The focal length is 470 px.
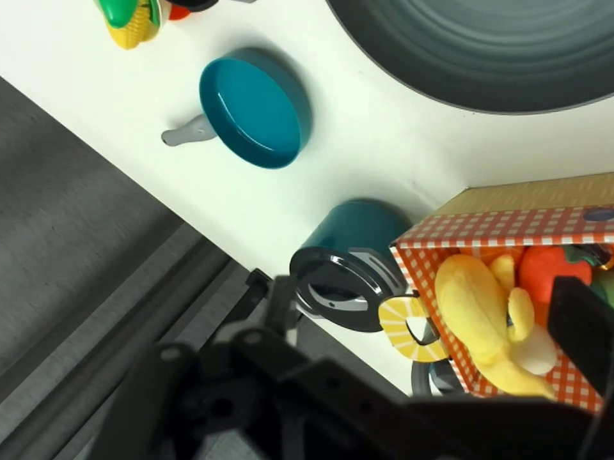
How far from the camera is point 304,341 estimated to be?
1.110m

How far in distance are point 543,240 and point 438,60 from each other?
0.471ft

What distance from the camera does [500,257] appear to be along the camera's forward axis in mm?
342

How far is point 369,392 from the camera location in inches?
3.50

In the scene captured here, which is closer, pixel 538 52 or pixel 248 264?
pixel 538 52

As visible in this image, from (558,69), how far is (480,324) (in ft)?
0.560

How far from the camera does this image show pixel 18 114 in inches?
43.92

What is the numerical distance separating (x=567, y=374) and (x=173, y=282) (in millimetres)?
862

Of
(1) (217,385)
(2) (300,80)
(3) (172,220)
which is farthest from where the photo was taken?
(3) (172,220)

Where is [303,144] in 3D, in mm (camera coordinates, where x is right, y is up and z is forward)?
(-3, 78, 428)

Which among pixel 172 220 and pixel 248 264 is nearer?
pixel 248 264

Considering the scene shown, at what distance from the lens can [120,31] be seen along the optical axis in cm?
40.4

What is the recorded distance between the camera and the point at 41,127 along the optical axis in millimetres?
1121

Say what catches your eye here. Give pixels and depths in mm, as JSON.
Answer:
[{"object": "basket", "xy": [558, 223], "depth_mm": 273}]

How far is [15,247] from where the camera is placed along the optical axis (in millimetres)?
978

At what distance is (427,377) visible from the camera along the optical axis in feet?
1.384

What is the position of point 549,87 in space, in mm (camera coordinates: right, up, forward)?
(152, 89, 288)

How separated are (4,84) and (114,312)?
61.6 cm
